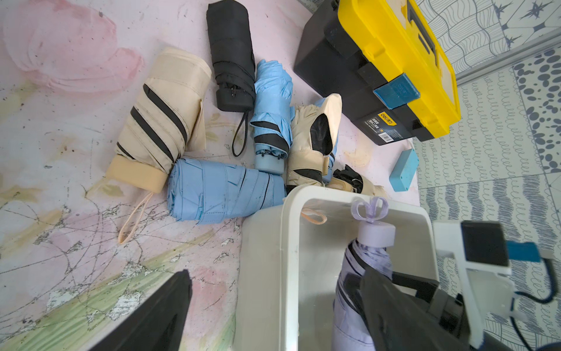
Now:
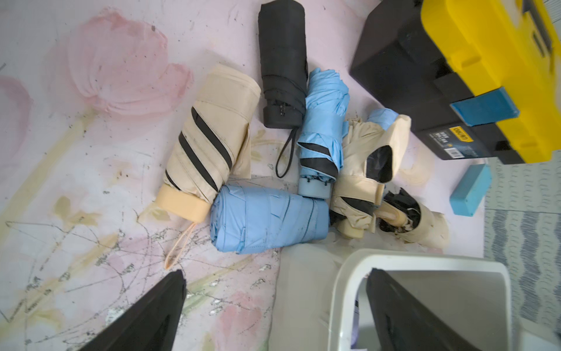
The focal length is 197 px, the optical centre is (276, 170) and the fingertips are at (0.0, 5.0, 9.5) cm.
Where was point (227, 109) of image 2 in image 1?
[179, 84]
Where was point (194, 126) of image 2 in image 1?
[146, 99]
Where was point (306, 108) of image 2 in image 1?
[255, 92]
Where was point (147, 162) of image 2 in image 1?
[97, 138]
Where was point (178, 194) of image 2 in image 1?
[131, 163]
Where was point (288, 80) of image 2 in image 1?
[237, 65]
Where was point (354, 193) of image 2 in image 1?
[304, 164]
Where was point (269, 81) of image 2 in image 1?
[219, 67]
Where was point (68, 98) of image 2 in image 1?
[2, 71]
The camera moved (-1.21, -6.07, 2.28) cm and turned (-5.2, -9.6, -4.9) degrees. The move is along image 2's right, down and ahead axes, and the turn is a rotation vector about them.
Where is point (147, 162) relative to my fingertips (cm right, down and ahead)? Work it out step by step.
Same point in image 1: (97, 138)
Lens distortion: small
With the camera's turn undone = (97, 138) rotated by (5.2, 9.6, 4.9) degrees = (150, 112)
Parallax in y = 112 - 162 = -50 px
Pixels from centre = 112 - 170 = -58 px
Depth = (focal length · move down - pixels from centre · move ahead) / parallax = (197 · (-6.07) - (-58) · 2.28) / (-50) = (-1195.79 - (-132.24)) / (-50) = -1063.55 / (-50) = 21.3 cm
Right of the camera = (x - centre x) · depth / focal length = (147 - 276) · 21.3 / 197 = -13.9 cm
Down from the camera = (y - centre y) · depth / focal length = (162 - 170) · 21.3 / 197 = -0.9 cm
Offset = (right, down, depth) - fingertips = (-13.9, -0.9, 21.3) - (0.0, 5.0, 9.5) = (-13.9, -5.9, 11.8) cm
Between the fingers? no
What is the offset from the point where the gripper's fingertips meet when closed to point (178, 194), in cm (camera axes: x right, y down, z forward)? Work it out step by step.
Same point in image 1: (131, 163)
Lens distortion: small
With the camera's turn undone = (131, 163) rotated by (5.2, 9.6, 4.9) degrees = (177, 137)
Parallax in y = 137 - 194 = -57 px
Pixels from centre = 137 - 170 = -33 px
Depth = (focal length · move down - pixels from centre · move ahead) / parallax = (197 · (-6.07) - (-33) · 2.28) / (-57) = (-1195.79 - (-75.24)) / (-57) = -1120.55 / (-57) = 19.7 cm
Right of the camera ≈ -9.7 cm
Down from the camera ≈ 2.2 cm
Offset = (right, down, depth) - fingertips = (-9.7, 2.2, 19.7) - (0.0, 5.0, 9.5) = (-9.7, -2.8, 10.2) cm
Between the fingers? no
